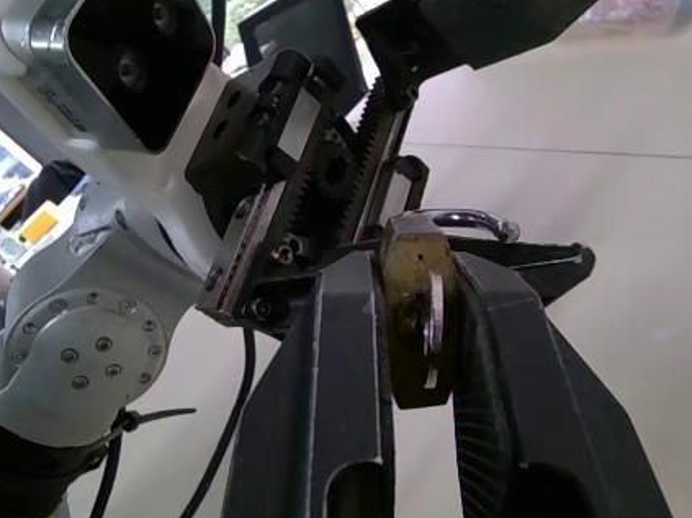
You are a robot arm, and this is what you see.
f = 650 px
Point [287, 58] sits 17 centimeters from the camera.
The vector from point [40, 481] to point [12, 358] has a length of 6 centimeters.
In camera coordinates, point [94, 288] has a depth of 21 centimeters.
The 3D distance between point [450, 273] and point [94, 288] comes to 16 centimeters.
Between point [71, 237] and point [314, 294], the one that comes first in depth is point [314, 294].
